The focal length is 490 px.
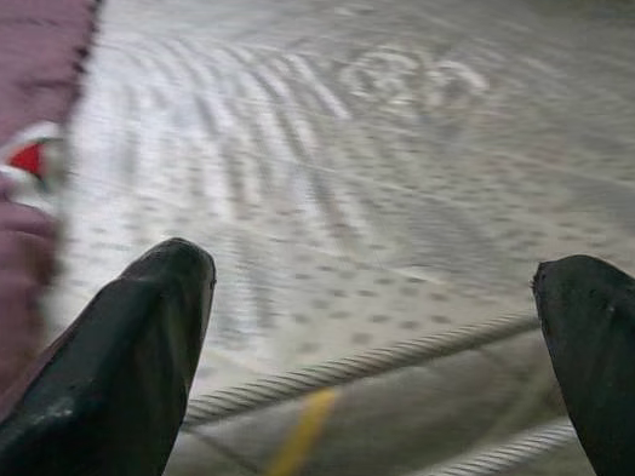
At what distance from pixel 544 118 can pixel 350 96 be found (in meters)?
0.21

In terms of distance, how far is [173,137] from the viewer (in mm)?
460

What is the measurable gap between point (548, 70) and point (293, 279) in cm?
56.8

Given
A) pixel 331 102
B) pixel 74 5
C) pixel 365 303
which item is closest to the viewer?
pixel 365 303

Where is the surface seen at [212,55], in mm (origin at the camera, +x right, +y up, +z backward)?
(-140, 246, -673)

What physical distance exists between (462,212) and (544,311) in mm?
278

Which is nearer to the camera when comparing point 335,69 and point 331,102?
point 331,102

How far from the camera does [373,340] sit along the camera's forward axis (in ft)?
0.86

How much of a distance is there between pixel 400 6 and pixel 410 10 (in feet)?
0.10

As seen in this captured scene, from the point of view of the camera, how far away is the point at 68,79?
52.9cm

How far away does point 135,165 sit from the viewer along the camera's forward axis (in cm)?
41.4

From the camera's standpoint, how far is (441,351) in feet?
0.84

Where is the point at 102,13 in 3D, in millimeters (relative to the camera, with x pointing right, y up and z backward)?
(-357, 373, -839)

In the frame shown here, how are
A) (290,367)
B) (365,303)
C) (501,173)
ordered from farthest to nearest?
(501,173) → (365,303) → (290,367)

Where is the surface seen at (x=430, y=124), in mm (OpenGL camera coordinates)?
(118, 117, -507)

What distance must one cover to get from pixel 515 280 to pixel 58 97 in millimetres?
447

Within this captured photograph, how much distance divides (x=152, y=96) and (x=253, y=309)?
0.36 metres

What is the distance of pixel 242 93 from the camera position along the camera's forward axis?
1.829ft

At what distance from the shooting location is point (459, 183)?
0.41 m

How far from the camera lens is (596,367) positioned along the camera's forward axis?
78 mm

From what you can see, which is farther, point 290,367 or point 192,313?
point 290,367

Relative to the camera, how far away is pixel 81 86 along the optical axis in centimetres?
55.4

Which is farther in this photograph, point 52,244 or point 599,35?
point 599,35
